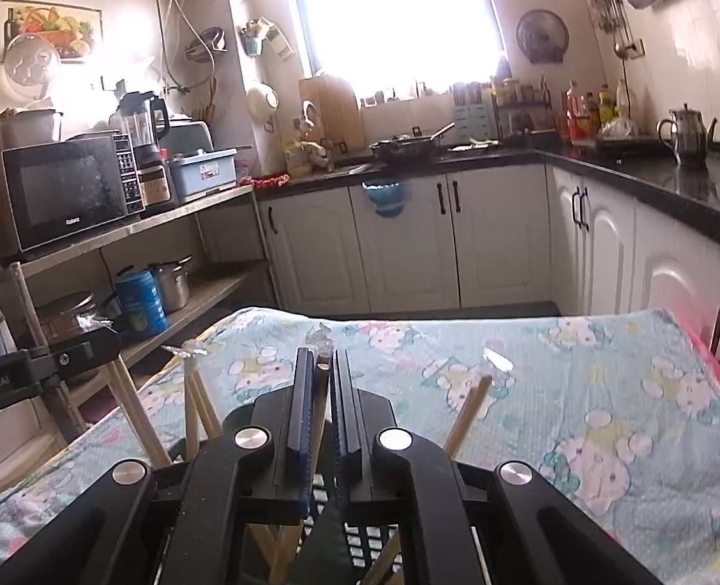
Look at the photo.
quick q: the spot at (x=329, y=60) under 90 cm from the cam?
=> No.
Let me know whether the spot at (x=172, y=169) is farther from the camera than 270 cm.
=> No.
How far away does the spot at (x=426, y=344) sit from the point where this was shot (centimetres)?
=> 54.1 cm.
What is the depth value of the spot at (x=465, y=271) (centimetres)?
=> 160.3 cm.
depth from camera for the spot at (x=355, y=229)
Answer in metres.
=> 1.643 m.
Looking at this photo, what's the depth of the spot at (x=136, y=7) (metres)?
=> 1.276 m.
